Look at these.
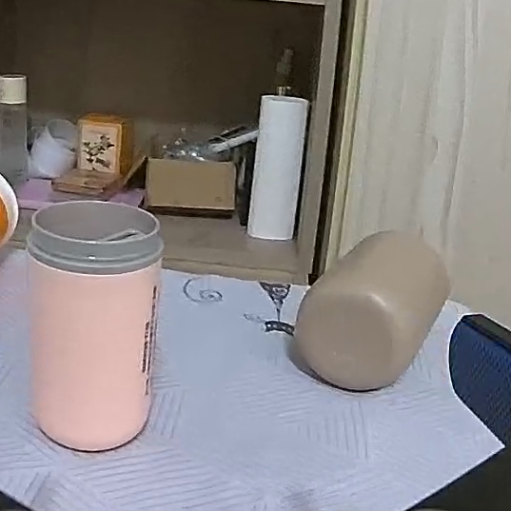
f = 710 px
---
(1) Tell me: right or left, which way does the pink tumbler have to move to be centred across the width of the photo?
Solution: right
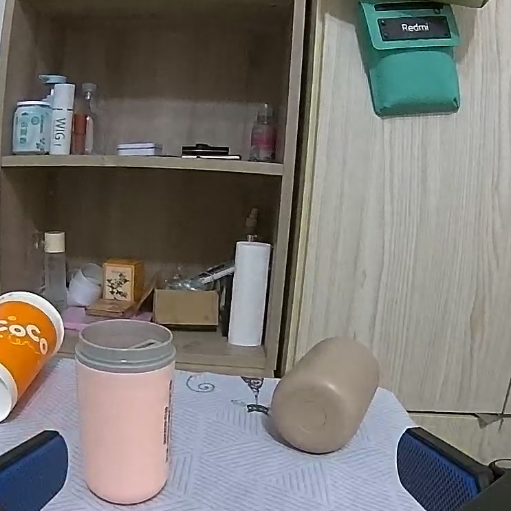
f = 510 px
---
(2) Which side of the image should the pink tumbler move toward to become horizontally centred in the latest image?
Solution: right
